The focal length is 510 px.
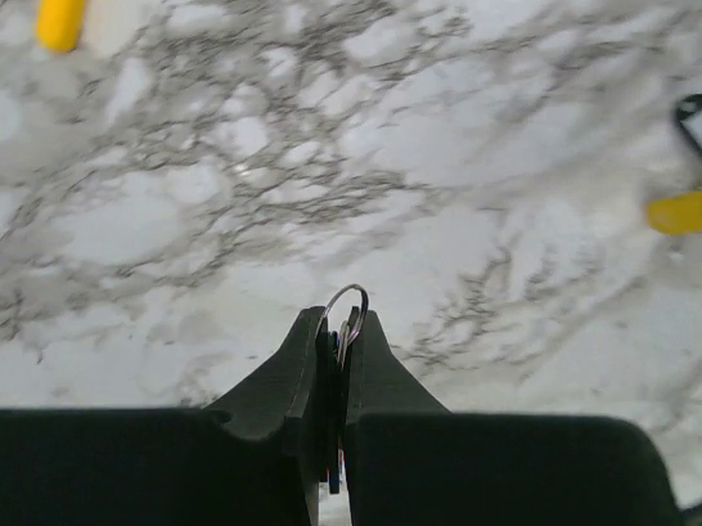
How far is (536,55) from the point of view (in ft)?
0.881

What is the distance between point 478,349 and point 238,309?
6.09 inches

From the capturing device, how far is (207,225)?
308 millimetres

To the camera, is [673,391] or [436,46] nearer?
[436,46]

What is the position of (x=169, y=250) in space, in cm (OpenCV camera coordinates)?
(-11.2, -0.8, 31.4)

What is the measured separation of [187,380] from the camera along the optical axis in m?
0.339

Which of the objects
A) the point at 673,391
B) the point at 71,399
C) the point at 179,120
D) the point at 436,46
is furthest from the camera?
the point at 71,399

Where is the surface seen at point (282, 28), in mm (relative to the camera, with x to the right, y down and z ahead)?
(-38, -128, 274)

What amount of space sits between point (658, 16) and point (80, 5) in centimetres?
31.1

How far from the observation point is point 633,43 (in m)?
0.263

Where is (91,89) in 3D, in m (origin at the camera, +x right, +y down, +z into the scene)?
(-0.149, -0.100, 0.290)

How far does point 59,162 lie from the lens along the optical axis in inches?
11.95

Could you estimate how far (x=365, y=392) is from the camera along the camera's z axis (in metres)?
0.085

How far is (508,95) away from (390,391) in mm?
236

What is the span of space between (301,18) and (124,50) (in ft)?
0.335

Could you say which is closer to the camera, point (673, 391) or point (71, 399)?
point (673, 391)

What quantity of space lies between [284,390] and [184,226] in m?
0.244

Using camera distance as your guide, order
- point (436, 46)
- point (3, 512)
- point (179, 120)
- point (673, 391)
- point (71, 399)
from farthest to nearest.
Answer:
1. point (71, 399)
2. point (673, 391)
3. point (179, 120)
4. point (436, 46)
5. point (3, 512)

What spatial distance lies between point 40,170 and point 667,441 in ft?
1.432

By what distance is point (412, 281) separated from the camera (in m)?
0.309

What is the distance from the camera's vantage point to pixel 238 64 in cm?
28.1

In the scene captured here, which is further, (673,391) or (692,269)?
(673,391)

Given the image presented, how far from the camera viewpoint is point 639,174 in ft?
0.925
